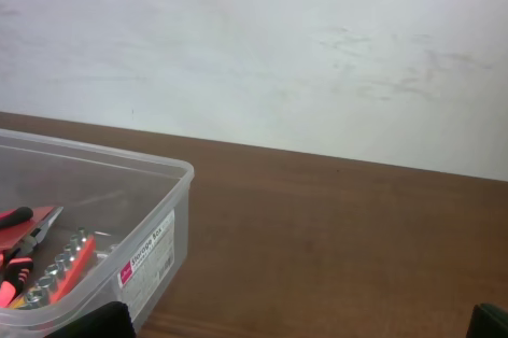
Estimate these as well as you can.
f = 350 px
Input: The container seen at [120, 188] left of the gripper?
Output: yes
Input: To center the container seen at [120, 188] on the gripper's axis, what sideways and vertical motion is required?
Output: left by 17.8 centimeters / down by 6.7 centimeters
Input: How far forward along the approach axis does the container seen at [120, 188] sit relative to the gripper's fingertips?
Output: 23.9 centimeters
